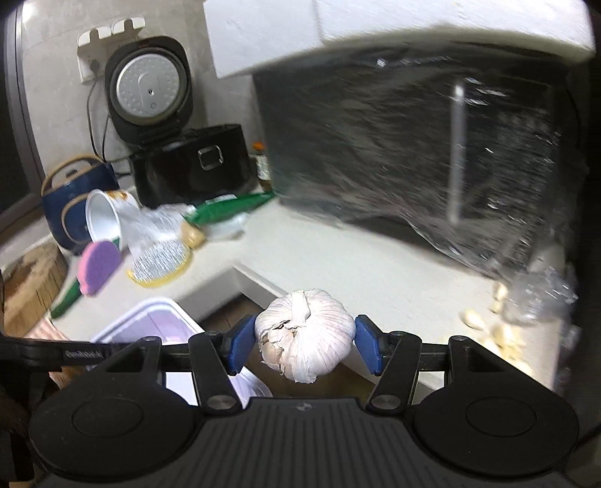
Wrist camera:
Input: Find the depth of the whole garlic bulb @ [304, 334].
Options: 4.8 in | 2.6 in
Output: 4.8 in
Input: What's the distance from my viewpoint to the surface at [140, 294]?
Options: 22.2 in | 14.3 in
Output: 14.3 in
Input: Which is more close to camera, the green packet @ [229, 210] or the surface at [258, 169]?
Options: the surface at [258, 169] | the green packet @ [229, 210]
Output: the green packet @ [229, 210]
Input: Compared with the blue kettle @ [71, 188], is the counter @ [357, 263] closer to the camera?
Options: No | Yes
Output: Yes
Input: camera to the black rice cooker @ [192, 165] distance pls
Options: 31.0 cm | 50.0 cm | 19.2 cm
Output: 50.0 cm
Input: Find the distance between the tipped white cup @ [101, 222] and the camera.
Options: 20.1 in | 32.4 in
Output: 20.1 in
